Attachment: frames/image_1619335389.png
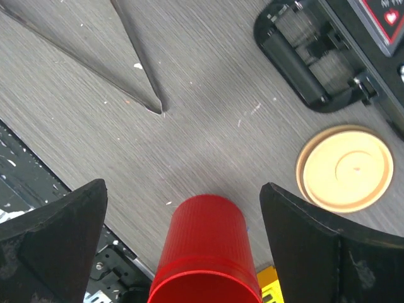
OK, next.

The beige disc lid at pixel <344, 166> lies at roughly 34 cm from the camera.
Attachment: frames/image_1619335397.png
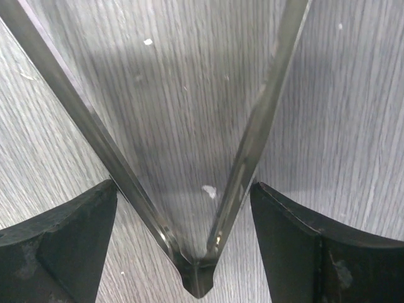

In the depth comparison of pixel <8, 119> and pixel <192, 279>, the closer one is pixel <8, 119>.
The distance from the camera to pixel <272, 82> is 12 cm.
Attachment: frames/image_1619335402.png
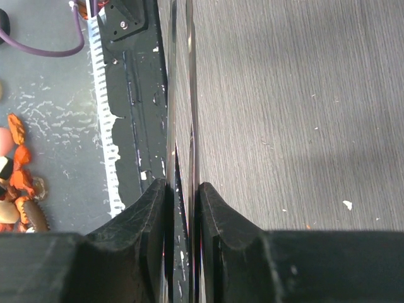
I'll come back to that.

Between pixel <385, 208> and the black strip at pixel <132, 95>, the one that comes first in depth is pixel <385, 208>.
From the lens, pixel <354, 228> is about 28 cm away.
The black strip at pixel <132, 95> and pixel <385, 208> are 34 cm apart.
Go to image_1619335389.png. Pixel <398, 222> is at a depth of 37 cm.
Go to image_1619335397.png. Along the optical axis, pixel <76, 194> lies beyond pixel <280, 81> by 3 cm.
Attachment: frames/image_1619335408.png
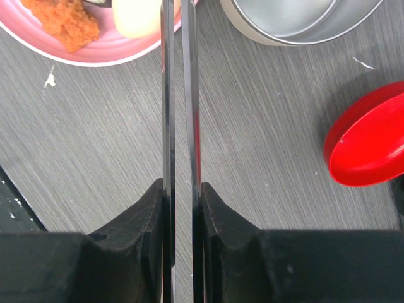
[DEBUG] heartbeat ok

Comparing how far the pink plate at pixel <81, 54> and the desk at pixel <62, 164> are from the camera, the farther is the desk.
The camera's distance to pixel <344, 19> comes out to 20 cm.
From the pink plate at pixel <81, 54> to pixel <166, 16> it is 15 cm.
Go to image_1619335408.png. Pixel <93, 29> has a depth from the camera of 21 cm.
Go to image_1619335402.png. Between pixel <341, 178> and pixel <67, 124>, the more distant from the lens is pixel <67, 124>.
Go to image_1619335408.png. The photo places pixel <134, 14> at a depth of 20 cm.
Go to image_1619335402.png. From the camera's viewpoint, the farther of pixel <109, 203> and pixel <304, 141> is pixel <109, 203>.
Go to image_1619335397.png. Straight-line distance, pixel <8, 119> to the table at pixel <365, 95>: 17 cm.
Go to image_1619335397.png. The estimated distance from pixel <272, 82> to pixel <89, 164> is 10 cm.
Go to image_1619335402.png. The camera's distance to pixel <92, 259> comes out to 4 cm.
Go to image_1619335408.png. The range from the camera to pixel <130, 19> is 20 cm.
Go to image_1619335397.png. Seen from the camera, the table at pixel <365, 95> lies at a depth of 13 cm.
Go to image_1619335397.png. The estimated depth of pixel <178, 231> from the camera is 17 cm.
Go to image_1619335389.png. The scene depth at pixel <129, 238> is 40 cm.
